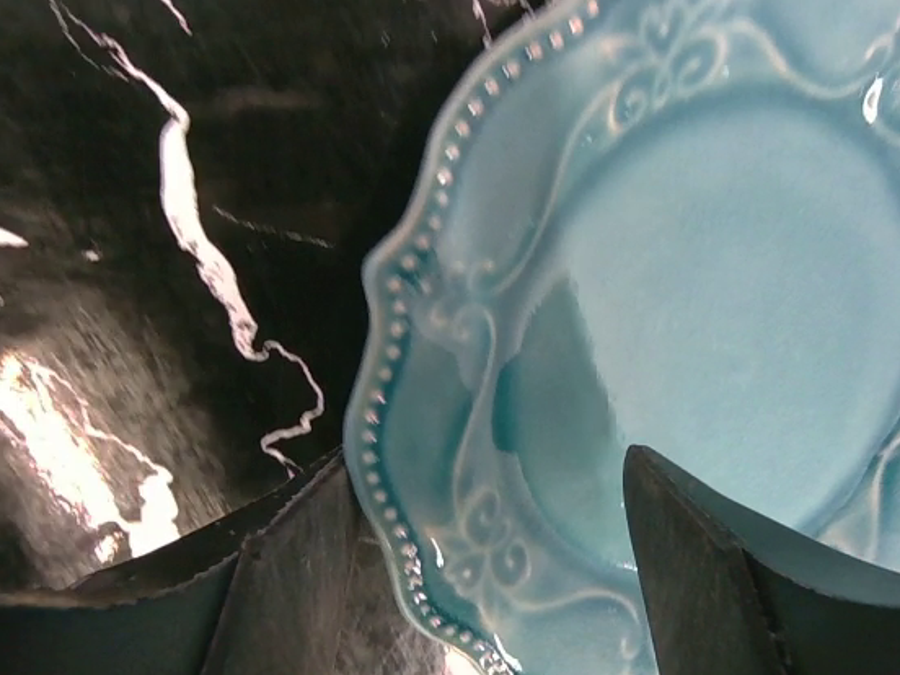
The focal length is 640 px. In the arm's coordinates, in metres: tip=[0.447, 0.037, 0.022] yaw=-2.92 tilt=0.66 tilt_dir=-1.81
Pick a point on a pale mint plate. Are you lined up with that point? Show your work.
Pale mint plate: at (705, 232)
Spot straight below the gripper: (491, 461)
Error right in the image ≈ 0.052 m
Error up in the image ≈ 0.051 m
Image right, in the arm's axes = (cos(yaw), sin(yaw)) = (cos(-2.92), sin(-2.92)) = (-0.976, -0.220)
Image up, in the arm's axes = (-sin(yaw), cos(yaw)) = (0.220, -0.976)
Move = error right * image right + error up * image up = 0.052 * (-0.976, -0.220) + 0.051 * (0.220, -0.976) = (-0.040, -0.061) m
New position = tip + move = (0.447, 0.037) + (-0.040, -0.061) = (0.407, -0.024) m
Length of the move = sqrt((-0.040)^2 + (-0.061)^2) = 0.073 m
Lined up (within 0.02 m)? 0.073 >= 0.02, so no
